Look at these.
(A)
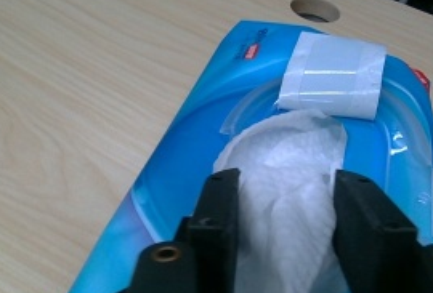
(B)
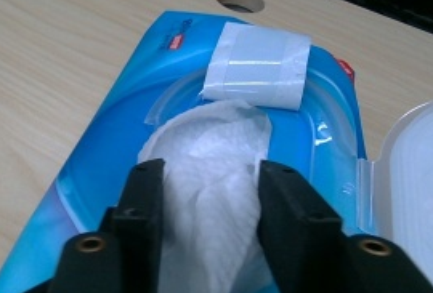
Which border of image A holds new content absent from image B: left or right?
left
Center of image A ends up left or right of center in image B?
left
